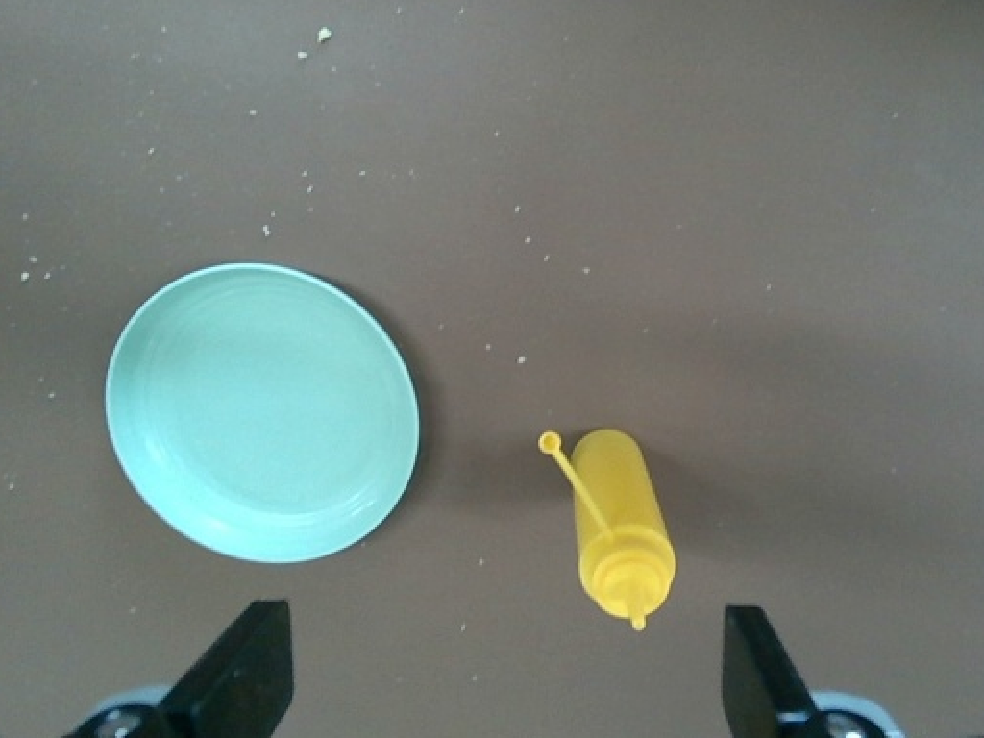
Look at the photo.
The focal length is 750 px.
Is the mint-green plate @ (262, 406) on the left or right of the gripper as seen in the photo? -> left
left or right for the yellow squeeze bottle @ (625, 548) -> right
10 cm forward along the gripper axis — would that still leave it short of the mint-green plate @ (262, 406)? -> Yes
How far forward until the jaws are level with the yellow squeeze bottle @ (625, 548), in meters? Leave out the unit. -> 0.183
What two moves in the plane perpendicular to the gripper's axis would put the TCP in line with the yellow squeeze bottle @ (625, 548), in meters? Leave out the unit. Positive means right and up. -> [0.042, -0.056]
